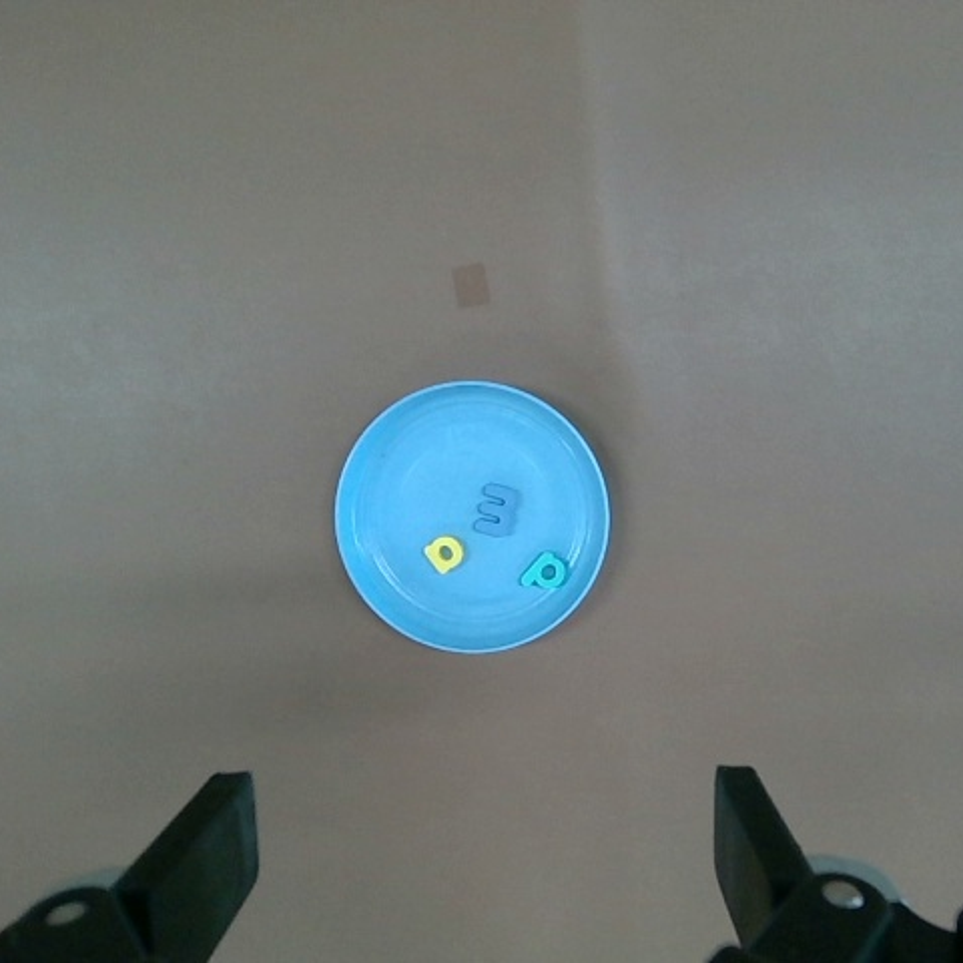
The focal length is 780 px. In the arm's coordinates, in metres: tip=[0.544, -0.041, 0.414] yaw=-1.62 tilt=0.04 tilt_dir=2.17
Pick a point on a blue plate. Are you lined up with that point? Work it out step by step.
Blue plate: at (472, 496)
Where the gripper would land: (541, 512)
Offset right in the picture ≈ -0.051 m
Offset up in the picture ≈ 0.013 m
Picture right, in the arm's axes = (cos(yaw), sin(yaw)) = (cos(-1.62), sin(-1.62)) = (-0.049, -0.999)
Picture up, in the arm's axes = (-sin(yaw), cos(yaw)) = (0.999, -0.049)
Move = offset right × picture right + offset up × picture up = -0.051 × (-0.049, -0.999) + 0.013 × (0.999, -0.049) = (0.015, 0.050) m
New position = tip + move = (0.544, -0.041) + (0.015, 0.050) = (0.559, 0.009) m
Distance to move = √(0.015² + 0.050²) = 0.052 m
Lined up (within 0.02 m)? 0.052 ≥ 0.02, so no
